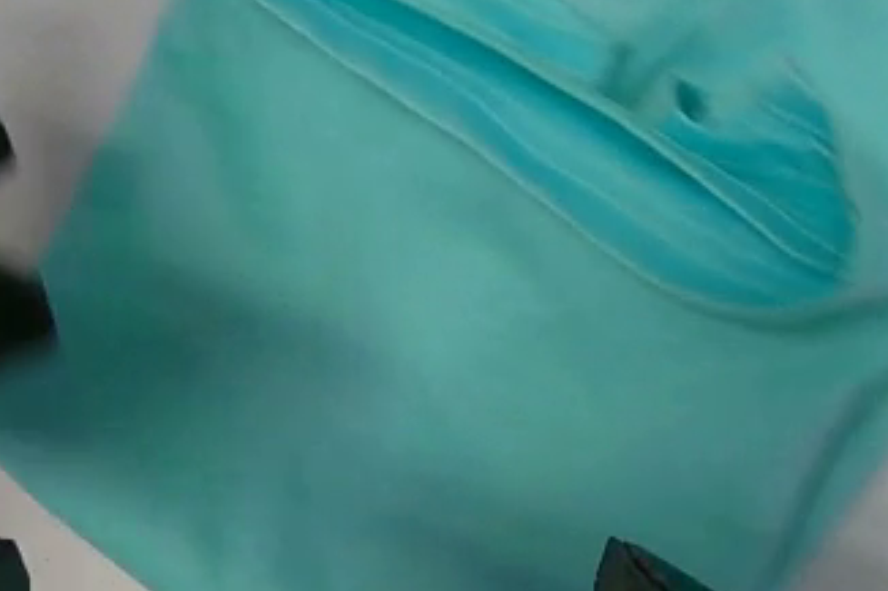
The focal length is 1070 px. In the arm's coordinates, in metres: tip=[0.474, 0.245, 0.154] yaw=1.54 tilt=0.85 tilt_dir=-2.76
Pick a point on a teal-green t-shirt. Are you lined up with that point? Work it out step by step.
Teal-green t-shirt: pixel (491, 401)
Going straight down, the gripper lands at: (553, 450)
Error right in the image ~ -0.016 m
Error up in the image ~ 0.012 m
Image right, in the arm's axes = (cos(yaw), sin(yaw)) = (cos(1.54), sin(1.54)) = (0.031, 1.000)
Image up, in the arm's axes = (-sin(yaw), cos(yaw)) = (-1.000, 0.031)
Move = error right * image right + error up * image up = -0.016 * (0.031, 1.000) + 0.012 * (-1.000, 0.031) = (-0.012, -0.016) m
Goal = tip + move = (0.474, 0.245) + (-0.012, -0.016) = (0.462, 0.229) m
Length of the move = sqrt((-0.012)**2 + (-0.016)**2) = 0.02000 m
Lined up (within 0.02 m)? 0.02000 >= 0.02, so no
